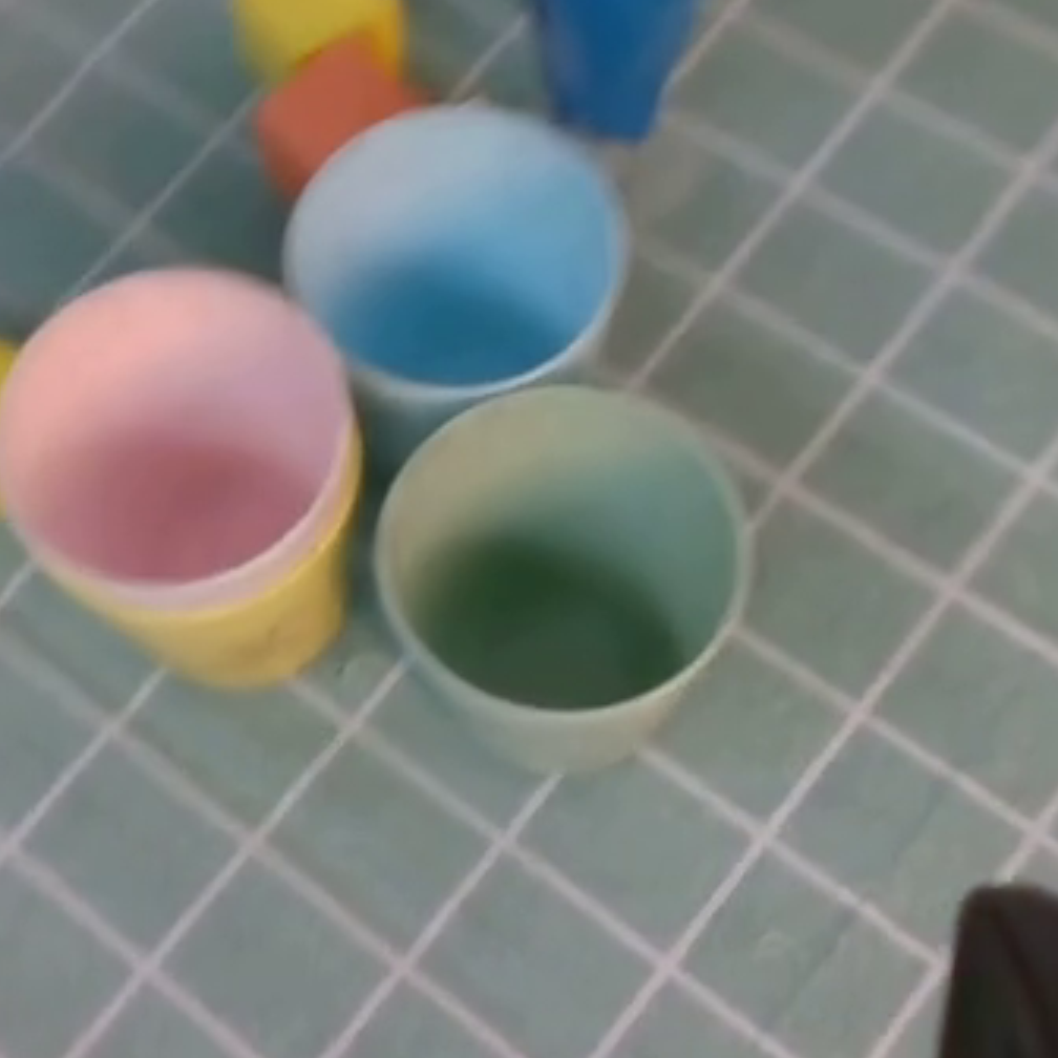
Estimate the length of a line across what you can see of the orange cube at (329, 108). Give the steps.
Real size ≈ 4.0 cm
Opposite edges: (264, 157), (386, 66)
Apparent size = √((386 - 264)² + (157 - 66)²) = 152 px
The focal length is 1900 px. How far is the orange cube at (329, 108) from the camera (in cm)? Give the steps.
Depth = focal length · real size / apparent size = 1900 · 4.0 / 152 = 50.0 cm
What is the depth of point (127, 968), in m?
0.452
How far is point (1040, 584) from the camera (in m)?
0.457
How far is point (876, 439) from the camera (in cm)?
47.5
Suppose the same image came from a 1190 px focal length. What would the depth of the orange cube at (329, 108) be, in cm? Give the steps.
Depth = focal length · real size / apparent size = 1190 · 4.0 / 152 = 31.3 cm
